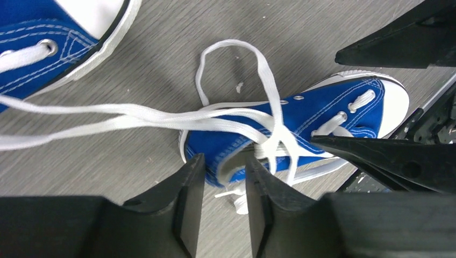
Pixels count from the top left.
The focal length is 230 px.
Q1. Is the shoe located at (62, 34) to your left, gripper-wise?
(a) Yes (b) No
A1. (a)

Q2. How far is it, along the gripper's heading, from the fingertips to the shoe located at (62, 34)?
(a) 0.019 metres (b) 0.042 metres
A2. (b)

